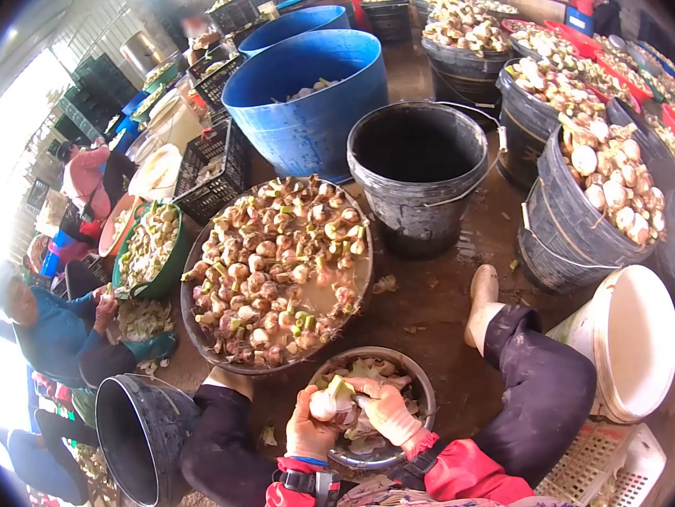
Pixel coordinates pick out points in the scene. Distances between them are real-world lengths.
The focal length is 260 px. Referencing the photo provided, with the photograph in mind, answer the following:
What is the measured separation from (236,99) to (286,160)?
0.420 m

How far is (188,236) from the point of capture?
1138mm

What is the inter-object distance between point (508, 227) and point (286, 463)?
0.935 meters

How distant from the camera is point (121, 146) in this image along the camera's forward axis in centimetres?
200.2

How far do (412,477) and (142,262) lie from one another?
4.451 ft

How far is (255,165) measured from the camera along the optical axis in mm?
1255

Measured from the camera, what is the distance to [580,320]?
1.167 feet

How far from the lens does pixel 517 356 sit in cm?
32.0

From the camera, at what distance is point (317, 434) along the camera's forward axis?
0.362 meters

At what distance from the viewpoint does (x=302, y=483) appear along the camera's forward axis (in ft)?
0.934

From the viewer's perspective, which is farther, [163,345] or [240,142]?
[240,142]

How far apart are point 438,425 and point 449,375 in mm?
143

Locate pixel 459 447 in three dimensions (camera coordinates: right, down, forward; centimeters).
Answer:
(18.4, 29.3, 28.2)

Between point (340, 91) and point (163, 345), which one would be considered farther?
point (163, 345)

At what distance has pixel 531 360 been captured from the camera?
28.7 cm

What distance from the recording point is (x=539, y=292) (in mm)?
634

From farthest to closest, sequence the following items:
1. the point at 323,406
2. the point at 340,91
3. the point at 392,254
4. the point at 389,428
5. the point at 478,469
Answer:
the point at 392,254, the point at 340,91, the point at 323,406, the point at 389,428, the point at 478,469

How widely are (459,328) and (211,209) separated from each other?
1096 millimetres

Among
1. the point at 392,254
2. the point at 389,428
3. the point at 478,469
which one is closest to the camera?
the point at 478,469

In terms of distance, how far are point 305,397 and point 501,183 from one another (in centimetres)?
94.2

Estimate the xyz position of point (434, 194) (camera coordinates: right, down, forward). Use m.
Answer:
(0.184, -0.113, 0.467)

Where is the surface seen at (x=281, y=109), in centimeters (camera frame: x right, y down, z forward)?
(-16.4, -41.3, 66.2)

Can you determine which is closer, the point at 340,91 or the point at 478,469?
the point at 478,469
